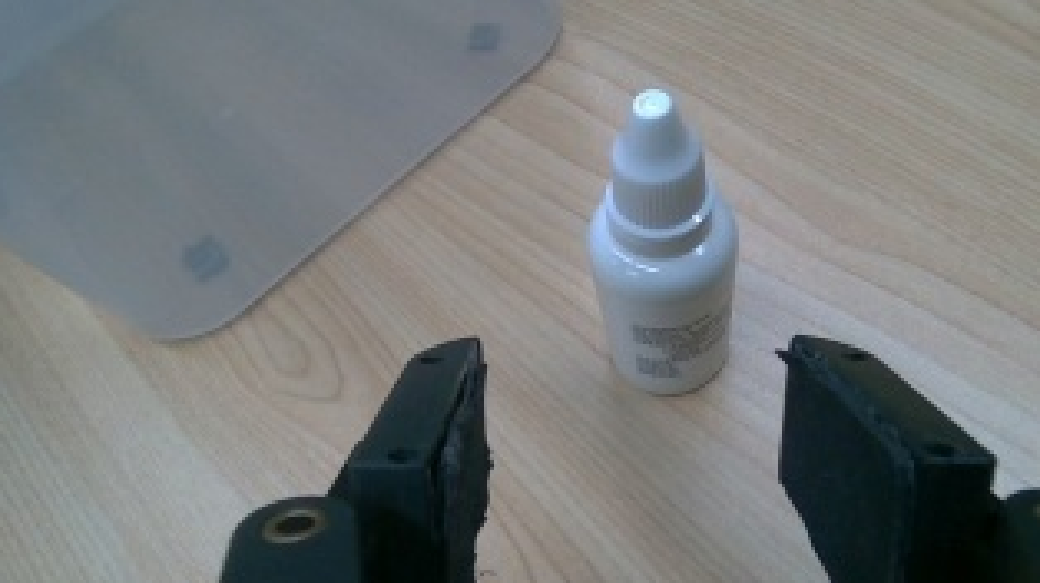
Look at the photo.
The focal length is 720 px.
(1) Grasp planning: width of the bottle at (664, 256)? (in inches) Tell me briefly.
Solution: roughly 1.1 inches
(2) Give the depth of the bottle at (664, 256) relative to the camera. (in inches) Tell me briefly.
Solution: Maybe 5.3 inches.
